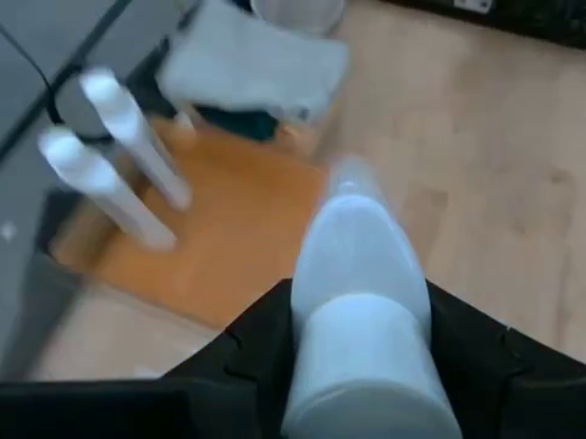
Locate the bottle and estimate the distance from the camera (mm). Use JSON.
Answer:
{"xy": [361, 348], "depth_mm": 65}

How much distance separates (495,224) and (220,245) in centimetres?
31.7

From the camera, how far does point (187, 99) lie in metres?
0.426

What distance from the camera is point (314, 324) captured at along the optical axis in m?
0.078

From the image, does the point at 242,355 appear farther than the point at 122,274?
No

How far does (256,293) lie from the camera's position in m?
0.431

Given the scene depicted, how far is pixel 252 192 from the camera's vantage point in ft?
1.575

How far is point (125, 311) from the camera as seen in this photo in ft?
1.414

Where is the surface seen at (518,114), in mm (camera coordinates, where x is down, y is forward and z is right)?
(-139, 502, 295)

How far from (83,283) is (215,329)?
159 millimetres

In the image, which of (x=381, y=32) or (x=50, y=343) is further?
(x=381, y=32)

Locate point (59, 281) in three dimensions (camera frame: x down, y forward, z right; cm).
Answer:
(6.8, 44.6, -25.8)

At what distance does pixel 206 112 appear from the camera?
0.439m

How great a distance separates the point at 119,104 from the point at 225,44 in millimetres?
156

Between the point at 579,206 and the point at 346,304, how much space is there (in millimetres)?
492

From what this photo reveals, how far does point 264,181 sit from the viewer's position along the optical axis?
0.472 meters

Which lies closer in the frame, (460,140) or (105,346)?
(105,346)

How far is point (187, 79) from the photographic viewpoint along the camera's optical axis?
0.417 meters
